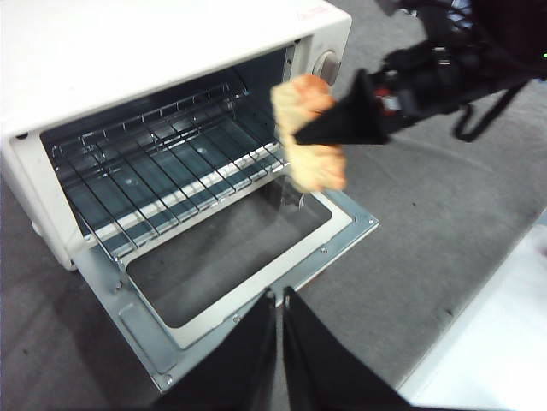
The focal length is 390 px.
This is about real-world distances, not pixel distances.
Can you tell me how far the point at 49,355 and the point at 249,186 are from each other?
0.259 metres

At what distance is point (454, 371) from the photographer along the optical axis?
39.7cm

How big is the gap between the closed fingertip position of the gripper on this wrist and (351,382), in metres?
0.054

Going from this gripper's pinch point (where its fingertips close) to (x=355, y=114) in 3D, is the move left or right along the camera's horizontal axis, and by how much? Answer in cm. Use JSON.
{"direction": "right", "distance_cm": 5.7}

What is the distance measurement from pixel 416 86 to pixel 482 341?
0.968ft

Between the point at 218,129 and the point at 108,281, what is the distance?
24.5 cm

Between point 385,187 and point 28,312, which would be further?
point 385,187

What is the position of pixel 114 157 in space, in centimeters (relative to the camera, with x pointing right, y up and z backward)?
(-19.5, 5.7, -45.8)

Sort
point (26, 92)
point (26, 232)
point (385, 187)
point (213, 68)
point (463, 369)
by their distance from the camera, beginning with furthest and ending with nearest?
point (385, 187)
point (26, 232)
point (463, 369)
point (213, 68)
point (26, 92)

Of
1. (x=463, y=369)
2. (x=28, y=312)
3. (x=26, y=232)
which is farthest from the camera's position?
(x=26, y=232)

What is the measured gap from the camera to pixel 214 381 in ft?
0.237

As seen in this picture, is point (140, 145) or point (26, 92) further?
point (140, 145)

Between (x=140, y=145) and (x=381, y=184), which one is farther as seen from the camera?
(x=381, y=184)

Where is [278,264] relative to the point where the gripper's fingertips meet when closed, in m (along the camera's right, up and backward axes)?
(-0.003, -0.031, -0.280)

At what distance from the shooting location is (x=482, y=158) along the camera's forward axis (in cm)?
62.8

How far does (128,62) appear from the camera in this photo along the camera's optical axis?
12.12 inches

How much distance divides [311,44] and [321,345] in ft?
1.244

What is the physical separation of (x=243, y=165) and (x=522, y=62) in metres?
0.305

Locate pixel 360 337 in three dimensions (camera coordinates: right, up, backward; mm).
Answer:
(84, -138, -406)

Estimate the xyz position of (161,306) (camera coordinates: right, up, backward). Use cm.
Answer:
(-12.0, -10.3, -39.7)

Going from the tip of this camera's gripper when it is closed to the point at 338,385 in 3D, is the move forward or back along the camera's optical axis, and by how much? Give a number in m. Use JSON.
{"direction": "back", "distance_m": 0.053}

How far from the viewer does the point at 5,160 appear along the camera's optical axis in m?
0.261

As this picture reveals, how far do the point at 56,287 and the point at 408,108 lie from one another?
371mm

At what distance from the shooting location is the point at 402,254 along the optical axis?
484mm

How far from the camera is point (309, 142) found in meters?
0.322

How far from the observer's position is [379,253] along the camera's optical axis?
480 mm

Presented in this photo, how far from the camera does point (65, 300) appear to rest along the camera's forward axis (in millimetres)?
387
